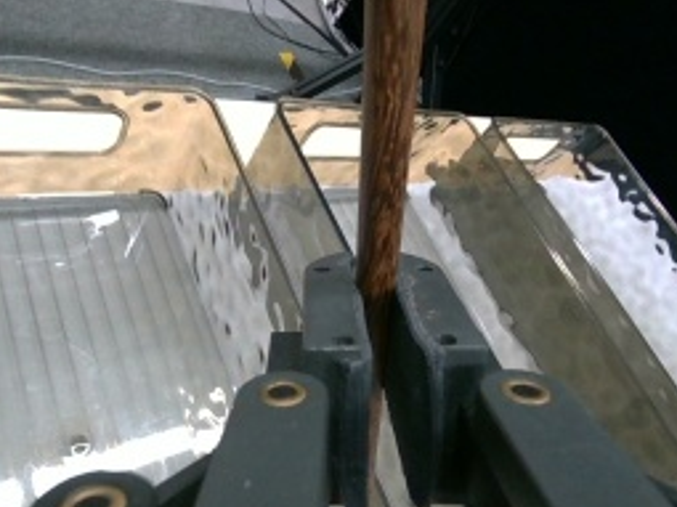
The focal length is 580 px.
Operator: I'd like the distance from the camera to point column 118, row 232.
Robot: 29.3 centimeters.
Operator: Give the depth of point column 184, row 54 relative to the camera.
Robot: 155.2 centimeters.
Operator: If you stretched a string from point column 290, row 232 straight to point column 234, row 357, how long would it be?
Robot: 6.8 centimeters.
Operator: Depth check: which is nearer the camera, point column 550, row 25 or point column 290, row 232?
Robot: Point column 290, row 232.
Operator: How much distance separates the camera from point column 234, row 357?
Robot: 27.0 centimeters.
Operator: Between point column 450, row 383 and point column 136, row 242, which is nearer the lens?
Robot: Point column 450, row 383.
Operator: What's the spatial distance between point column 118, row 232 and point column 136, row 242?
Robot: 1.1 centimeters.
